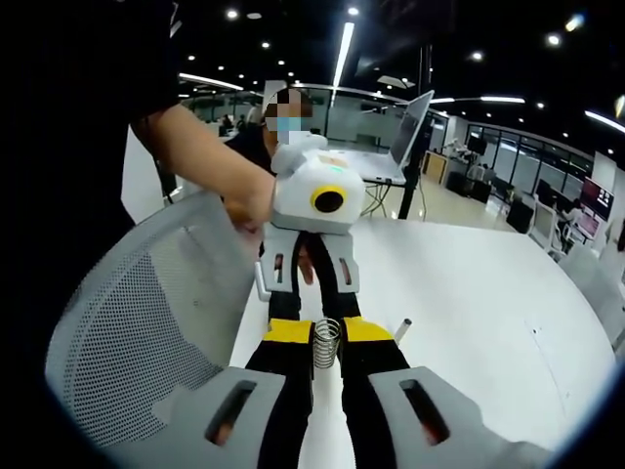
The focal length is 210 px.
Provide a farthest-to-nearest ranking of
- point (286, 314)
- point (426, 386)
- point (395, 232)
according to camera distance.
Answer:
1. point (395, 232)
2. point (286, 314)
3. point (426, 386)

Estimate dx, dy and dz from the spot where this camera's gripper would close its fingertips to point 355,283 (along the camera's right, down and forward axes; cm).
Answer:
(2.7, -1.5, 4.9)

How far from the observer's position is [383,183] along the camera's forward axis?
1.593 ft

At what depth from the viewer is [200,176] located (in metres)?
0.24

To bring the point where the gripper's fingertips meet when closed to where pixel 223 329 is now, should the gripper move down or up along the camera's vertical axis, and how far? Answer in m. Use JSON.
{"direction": "down", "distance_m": 0.083}

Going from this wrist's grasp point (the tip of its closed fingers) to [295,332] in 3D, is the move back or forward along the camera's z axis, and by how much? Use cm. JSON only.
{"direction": "back", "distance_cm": 3.4}

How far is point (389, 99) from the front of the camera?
4735 mm

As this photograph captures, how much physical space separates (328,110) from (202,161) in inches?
228.59

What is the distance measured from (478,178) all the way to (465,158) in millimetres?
595

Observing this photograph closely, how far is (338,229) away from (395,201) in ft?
10.00

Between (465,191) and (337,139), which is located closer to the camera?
(465,191)

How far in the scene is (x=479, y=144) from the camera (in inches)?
141.86

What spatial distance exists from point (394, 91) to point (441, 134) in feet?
6.25

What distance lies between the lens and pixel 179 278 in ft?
0.69

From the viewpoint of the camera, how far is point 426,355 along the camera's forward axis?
0.772 feet

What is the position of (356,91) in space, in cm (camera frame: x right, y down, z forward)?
(100.2, -385.6, 478.1)

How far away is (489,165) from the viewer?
4151 millimetres

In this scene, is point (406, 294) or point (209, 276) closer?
point (209, 276)

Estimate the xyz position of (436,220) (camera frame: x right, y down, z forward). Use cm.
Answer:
(171.2, -14.4, 274.8)

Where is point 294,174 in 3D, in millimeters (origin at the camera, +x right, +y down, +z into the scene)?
(-20, -42, 152)

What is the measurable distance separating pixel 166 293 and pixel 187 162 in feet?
0.57

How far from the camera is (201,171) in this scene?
0.24 metres

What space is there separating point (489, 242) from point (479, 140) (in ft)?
16.16

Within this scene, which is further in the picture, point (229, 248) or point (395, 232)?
point (395, 232)

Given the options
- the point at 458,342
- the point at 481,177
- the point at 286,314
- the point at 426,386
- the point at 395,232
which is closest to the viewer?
the point at 426,386

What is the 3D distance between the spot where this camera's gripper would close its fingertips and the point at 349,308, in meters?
0.04

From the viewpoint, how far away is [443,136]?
4955mm
